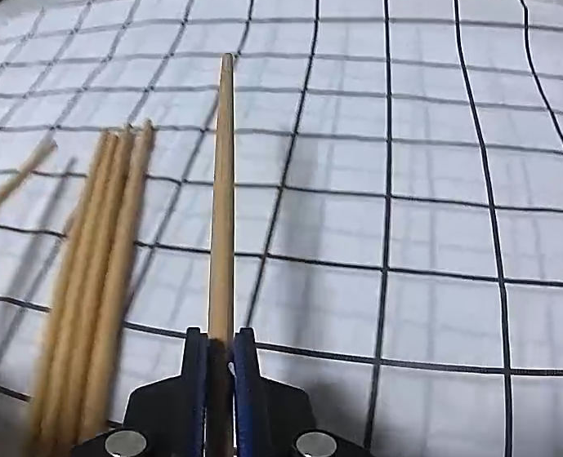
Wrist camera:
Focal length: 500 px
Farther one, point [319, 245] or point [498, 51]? Point [498, 51].
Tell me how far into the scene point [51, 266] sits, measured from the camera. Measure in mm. 201 mm.
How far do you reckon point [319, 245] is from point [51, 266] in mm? 114 mm.
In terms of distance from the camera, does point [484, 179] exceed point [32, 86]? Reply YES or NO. NO.
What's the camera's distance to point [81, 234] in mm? 208 mm.
